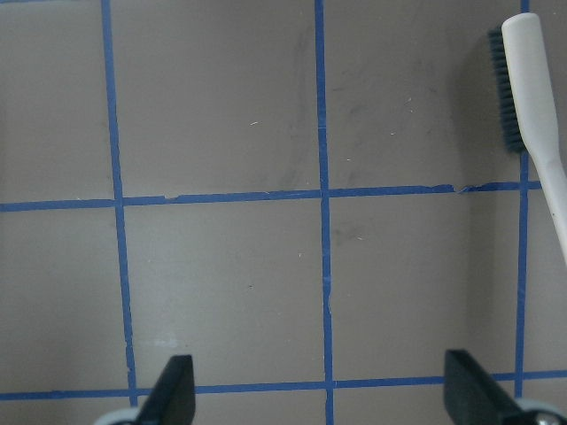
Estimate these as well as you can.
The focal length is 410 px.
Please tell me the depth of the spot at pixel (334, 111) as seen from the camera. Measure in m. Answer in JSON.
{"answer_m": 0.47}
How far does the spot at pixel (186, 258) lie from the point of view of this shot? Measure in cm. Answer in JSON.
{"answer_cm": 49}
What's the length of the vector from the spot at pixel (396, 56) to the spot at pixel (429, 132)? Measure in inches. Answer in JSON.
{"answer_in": 4}
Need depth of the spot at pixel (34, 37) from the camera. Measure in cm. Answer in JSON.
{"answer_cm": 46}
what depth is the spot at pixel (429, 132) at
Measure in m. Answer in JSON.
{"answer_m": 0.48}
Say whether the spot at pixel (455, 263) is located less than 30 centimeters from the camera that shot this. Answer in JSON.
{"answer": false}
